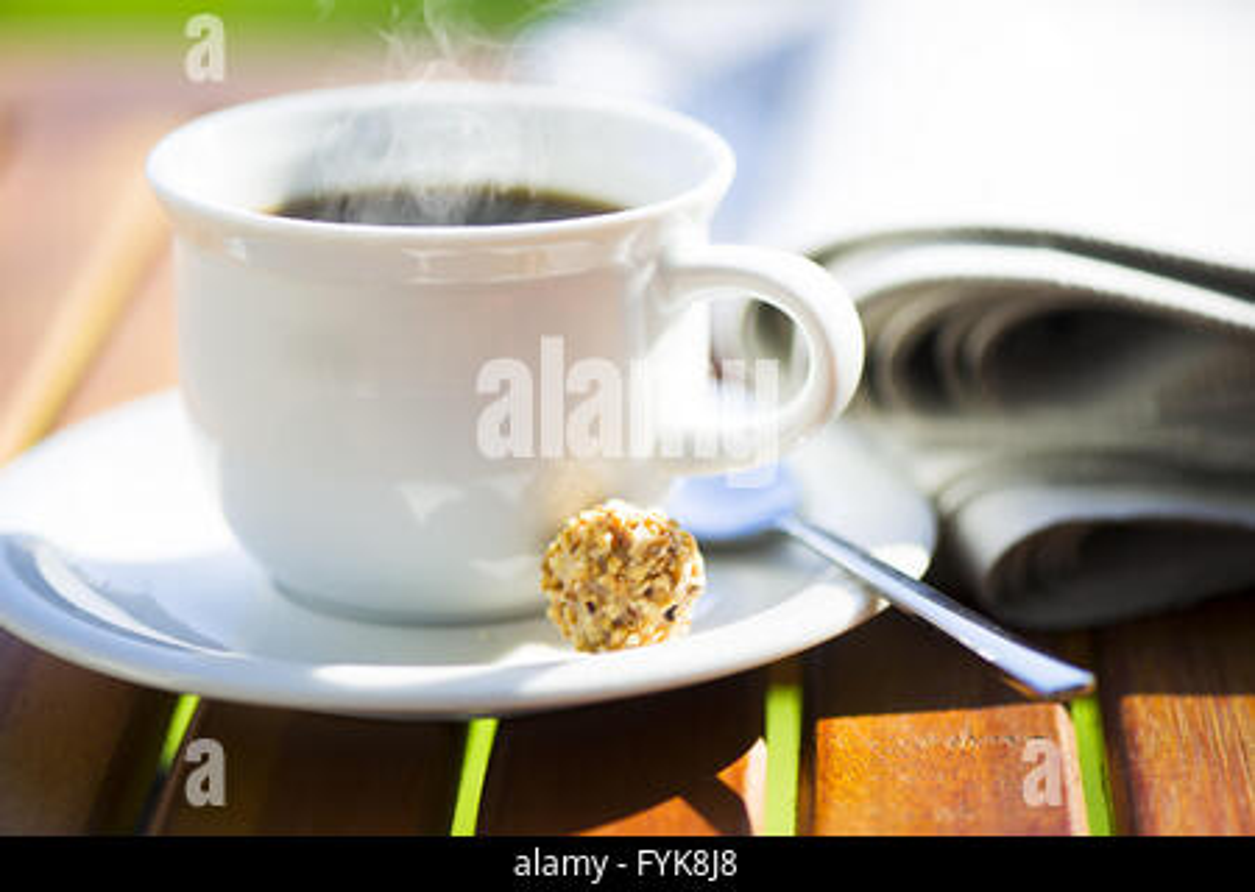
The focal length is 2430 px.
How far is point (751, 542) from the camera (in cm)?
40.5
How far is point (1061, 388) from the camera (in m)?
0.426
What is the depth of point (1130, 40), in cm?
49.3
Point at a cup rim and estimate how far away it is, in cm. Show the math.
Pixel: (442, 232)
Edge pixels: (146, 171), (732, 160)
Apparent size = sqrt((732 - 146)^2 + (171 - 160)^2) = 586 px
Actual size: about 9.1 cm
Distance from the camera = focal length * actual size / apparent size = 2430 * 9.1 / 586 = 37.7 cm
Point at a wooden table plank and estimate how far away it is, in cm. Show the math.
Pixel: (634, 765)
Edge pixels: (486, 787), (762, 748)
Apparent size = sqrt((762 - 486)^2 + (787 - 748)^2) = 279 px
Actual size: about 4.0 cm
Distance from the camera = focal length * actual size / apparent size = 2430 * 4.0 / 279 = 34.8 cm
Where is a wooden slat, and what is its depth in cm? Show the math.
Pixel: (316, 776)
Edge pixels: (165, 784), (455, 773)
Apparent size = sqrt((455 - 165)^2 + (784 - 773)^2) = 290 px
Actual size: about 4.2 cm
Distance from the camera = focal length * actual size / apparent size = 2430 * 4.2 / 290 = 35.2 cm
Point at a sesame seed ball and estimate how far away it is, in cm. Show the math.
Pixel: (623, 578)
Edge pixels: (542, 586), (704, 567)
Apparent size = sqrt((704 - 542)^2 + (586 - 567)^2) = 163 px
Actual size: about 2.4 cm
Distance from the camera = focal length * actual size / apparent size = 2430 * 2.4 / 163 = 35.8 cm
